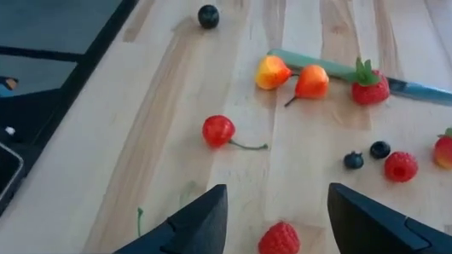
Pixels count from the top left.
Suppose the picture is drawn on a screen starting at its top row. Which shows up first, the red berry seen at 279,245 or the dark berry seen at 379,150?
the dark berry
Someone named the side of the dark berry seen at 379,150 that the red berry seen at 279,245 is on and got it wrong. Which side did they name, right or left?
right
Counting pixel columns from the left edge, does the dark berry seen at 379,150 come before the middle column?
no
